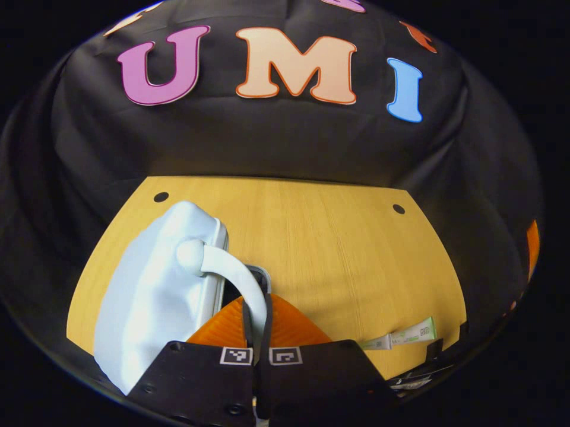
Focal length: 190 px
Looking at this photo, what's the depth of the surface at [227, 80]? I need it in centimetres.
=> 37.9cm.
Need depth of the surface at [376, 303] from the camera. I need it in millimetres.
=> 364mm.
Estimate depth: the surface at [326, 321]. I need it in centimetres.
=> 32.8cm.
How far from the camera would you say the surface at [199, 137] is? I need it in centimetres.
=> 51.1cm.
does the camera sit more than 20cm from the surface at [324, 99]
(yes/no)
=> Yes.
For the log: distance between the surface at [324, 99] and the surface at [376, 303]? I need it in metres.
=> 0.622m.
